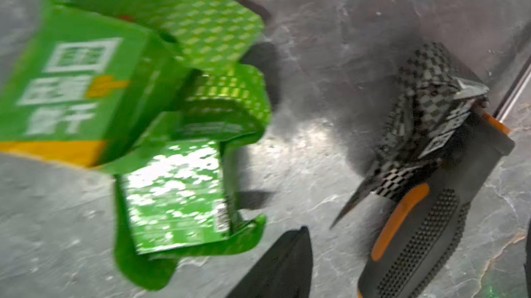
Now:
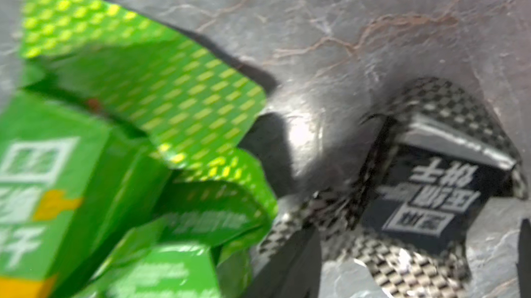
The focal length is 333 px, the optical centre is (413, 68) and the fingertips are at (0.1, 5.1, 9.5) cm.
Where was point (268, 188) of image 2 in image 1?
[266, 97]
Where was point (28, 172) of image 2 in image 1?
[78, 64]
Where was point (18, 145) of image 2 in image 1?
[65, 45]
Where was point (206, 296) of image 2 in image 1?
[209, 187]
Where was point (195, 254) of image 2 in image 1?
[205, 144]
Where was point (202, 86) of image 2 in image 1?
[214, 10]
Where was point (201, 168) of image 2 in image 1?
[213, 74]
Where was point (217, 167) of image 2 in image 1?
[225, 77]
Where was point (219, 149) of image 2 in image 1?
[229, 57]
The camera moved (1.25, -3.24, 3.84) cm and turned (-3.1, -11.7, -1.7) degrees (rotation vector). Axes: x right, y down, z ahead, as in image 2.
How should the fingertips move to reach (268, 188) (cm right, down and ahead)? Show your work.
Match in image 1: (266, 97)
Lens distortion: small
With the camera's turn undone = (266, 97) rotated by (3.1, 11.7, 1.7) degrees = (341, 74)
Parallax in y = 74 − 188 = -114 px
Pixels from centre = 74 − 68 = 6 px
Depth = (focal length × move down − pixels from centre × move ahead) ÷ parallax = (333 × (-3.24) − 6 × 3.84) ÷ (-114) = (-1078.92 − 23.04) ÷ (-114) = -1101.96 ÷ (-114) = 9.7 cm
Right of the camera ≈ -4.2 cm
Down from the camera ≈ 3.2 cm
Offset = (right, down, depth) − fingertips = (-4.2, 3.2, 9.7) − (0.1, 5.1, 9.5) = (-4.3, -1.9, 0.2) cm
Is that point where the fingertips would close? maybe
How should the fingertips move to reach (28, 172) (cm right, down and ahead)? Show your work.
Match in image 1: (78, 64)
Lens distortion: small
With the camera's turn undone = (78, 64) rotated by (3.1, 11.7, 1.7) degrees = (193, 40)
Parallax in x = 193 − 28 = 165 px
Pixels from centre = 193 − 413 = -220 px
Depth = (focal length × move right − pixels from centre × move ahead) ÷ parallax = (333 × 1.25 − (-220) × 3.84) ÷ 165 = (416.25 − (-844.8)) ÷ 165 = 1261.05 ÷ 165 = 7.6 cm
Right of the camera = (x − centre x) × depth ÷ focal length = (28 − 413) × 7.6 ÷ 333 = -8.8 cm
Down from the camera = (y − centre y) × depth ÷ focal length = (172 − 68) × 7.6 ÷ 333 = 2.4 cm
Offset = (right, down, depth) − fingertips = (-8.8, 2.4, 7.6) − (0.1, 5.1, 9.5) = (-8.9, -2.7, -1.9) cm
Is that point where the fingertips would close? no
